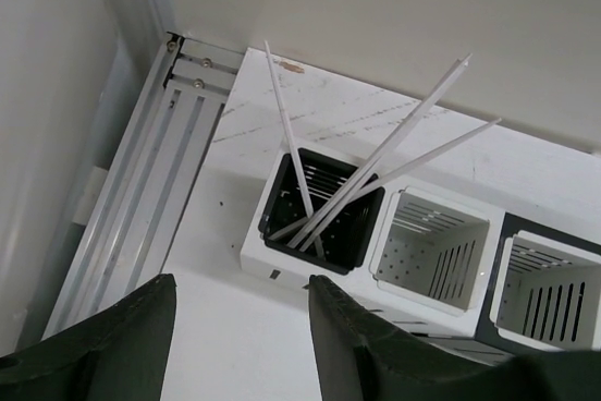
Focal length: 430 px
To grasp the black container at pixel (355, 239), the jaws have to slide right.
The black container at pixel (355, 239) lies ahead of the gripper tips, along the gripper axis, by 14 centimetres.
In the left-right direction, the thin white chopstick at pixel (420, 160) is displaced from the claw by 12 centimetres right.
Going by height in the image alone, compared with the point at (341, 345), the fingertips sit higher.
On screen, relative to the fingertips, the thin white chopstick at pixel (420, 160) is higher.
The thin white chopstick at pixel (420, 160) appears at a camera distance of 30 centimetres.
